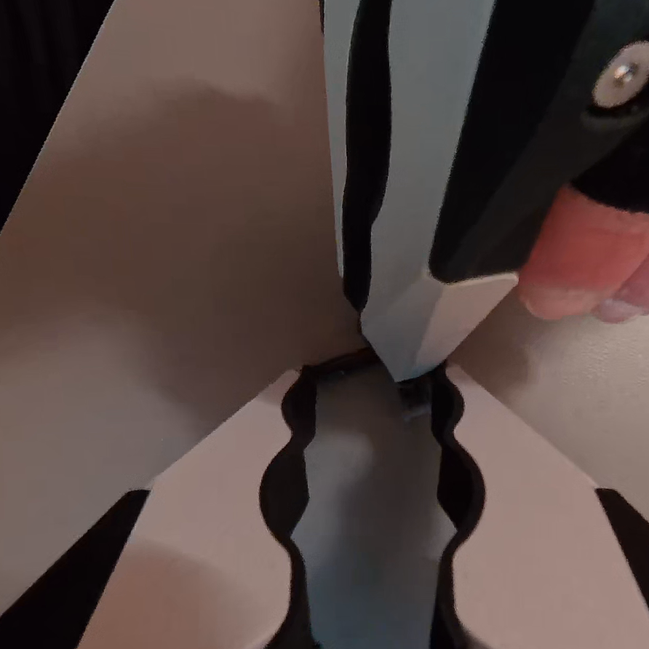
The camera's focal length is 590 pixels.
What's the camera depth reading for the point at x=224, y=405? Depth: 15.9 centimetres.
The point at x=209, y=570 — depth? 7.5 centimetres from the camera.
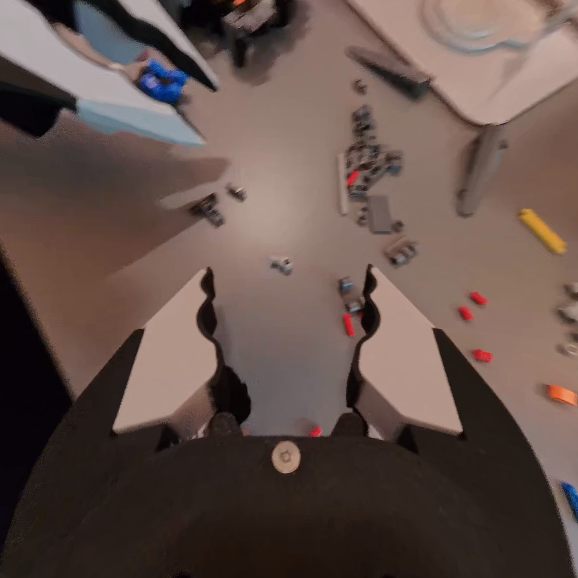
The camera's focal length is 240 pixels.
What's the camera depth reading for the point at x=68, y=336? Depth: 16.3 centimetres.
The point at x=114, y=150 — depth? 19.7 centimetres from the camera.
